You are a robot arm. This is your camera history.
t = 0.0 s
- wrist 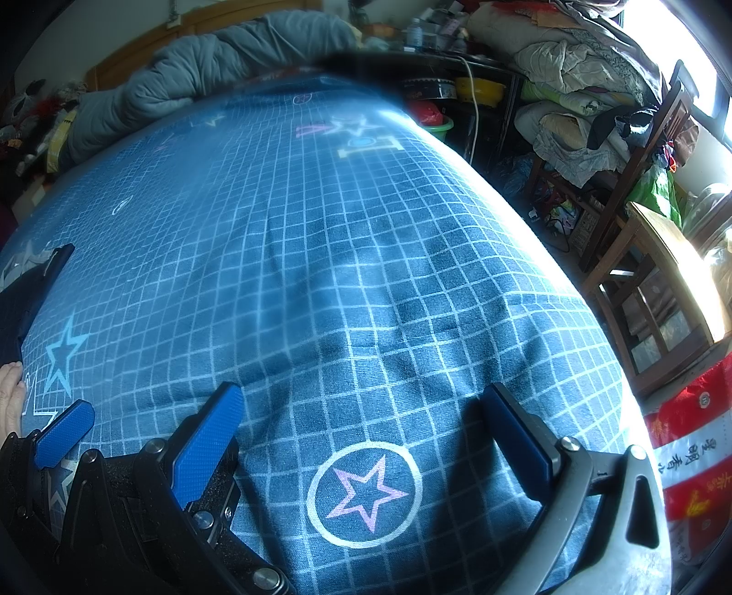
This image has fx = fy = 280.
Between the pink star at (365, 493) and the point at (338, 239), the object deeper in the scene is the point at (338, 239).
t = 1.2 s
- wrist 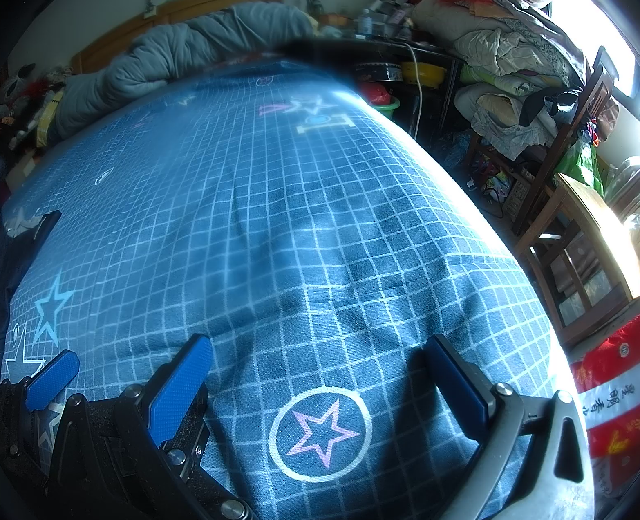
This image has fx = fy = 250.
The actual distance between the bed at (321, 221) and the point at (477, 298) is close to 4.1in.
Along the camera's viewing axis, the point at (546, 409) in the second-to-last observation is 3.9in out.
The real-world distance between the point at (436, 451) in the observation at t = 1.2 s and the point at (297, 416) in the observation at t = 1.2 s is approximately 2.5in.
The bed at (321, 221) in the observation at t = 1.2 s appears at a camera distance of 6.2in.
